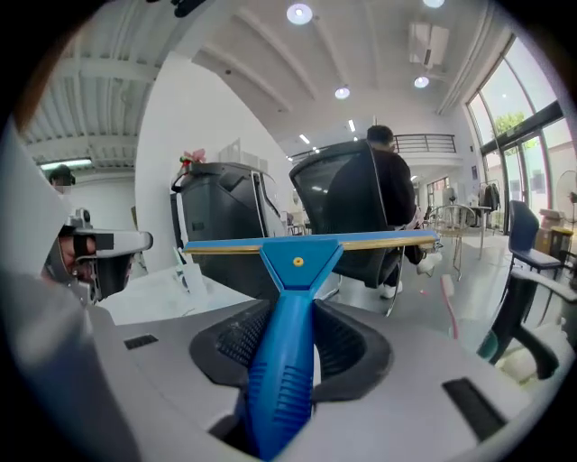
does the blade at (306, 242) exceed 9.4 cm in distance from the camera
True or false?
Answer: True.
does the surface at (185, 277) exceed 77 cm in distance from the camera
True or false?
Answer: False.
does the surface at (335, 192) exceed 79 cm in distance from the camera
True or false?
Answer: False.
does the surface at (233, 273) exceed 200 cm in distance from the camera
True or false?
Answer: False.
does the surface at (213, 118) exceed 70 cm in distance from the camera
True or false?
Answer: True.
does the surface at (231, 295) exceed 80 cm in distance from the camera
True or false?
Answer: False.
